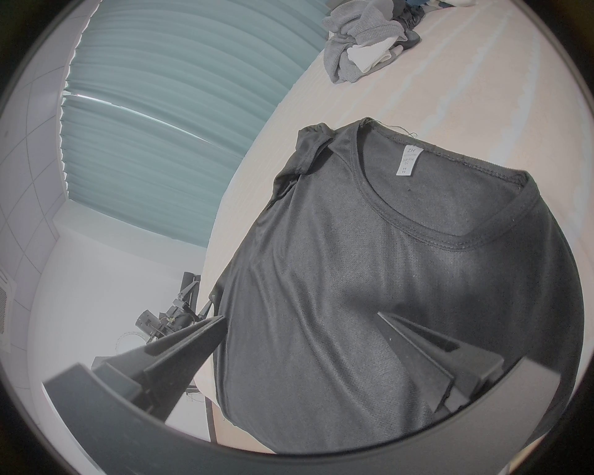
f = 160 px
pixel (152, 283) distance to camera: 165.4 cm
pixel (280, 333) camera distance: 18.5 cm
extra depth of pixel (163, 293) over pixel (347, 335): 158.5 cm
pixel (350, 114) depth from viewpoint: 21.4 cm
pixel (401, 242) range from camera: 11.1 cm
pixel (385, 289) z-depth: 11.1 cm
